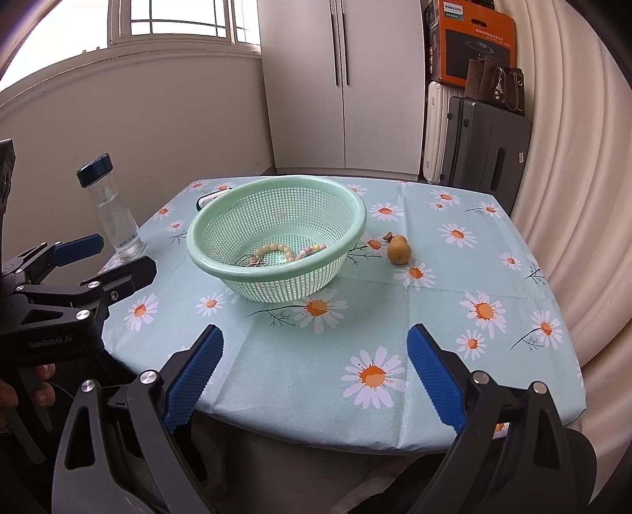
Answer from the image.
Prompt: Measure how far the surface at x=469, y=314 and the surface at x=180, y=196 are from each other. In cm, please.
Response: About 65.1cm

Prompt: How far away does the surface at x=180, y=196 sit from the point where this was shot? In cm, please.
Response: About 54.4cm

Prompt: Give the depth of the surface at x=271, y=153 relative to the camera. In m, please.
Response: About 1.595m

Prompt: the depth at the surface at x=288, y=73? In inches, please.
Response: About 45.9in

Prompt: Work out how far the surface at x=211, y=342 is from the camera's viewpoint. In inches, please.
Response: About 3.9in

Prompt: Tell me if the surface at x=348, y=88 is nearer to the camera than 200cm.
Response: Yes

